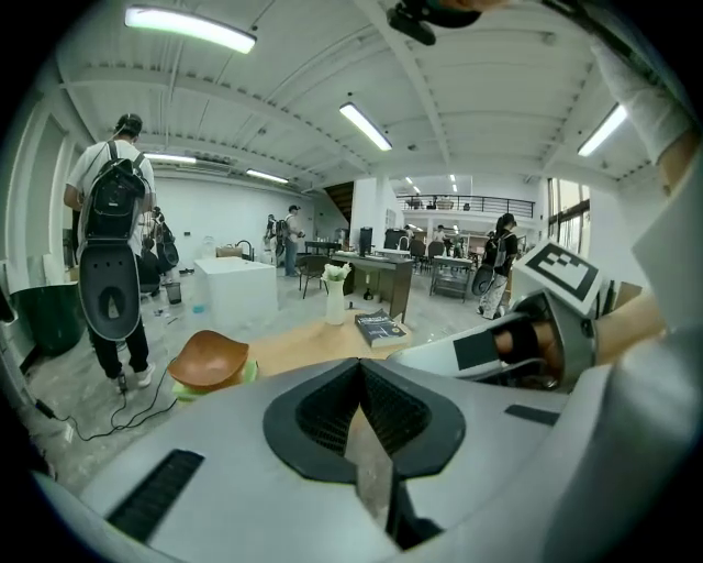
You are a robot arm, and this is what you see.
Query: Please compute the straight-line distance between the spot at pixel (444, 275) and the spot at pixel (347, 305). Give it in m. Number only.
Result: 2.223
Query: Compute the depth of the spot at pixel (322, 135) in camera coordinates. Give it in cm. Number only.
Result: 238.0
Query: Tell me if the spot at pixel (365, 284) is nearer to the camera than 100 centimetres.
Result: Nope.
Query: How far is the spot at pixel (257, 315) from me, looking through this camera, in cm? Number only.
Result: 164.8
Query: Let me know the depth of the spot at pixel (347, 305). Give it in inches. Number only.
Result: 75.9
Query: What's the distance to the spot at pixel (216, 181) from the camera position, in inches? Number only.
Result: 124.0
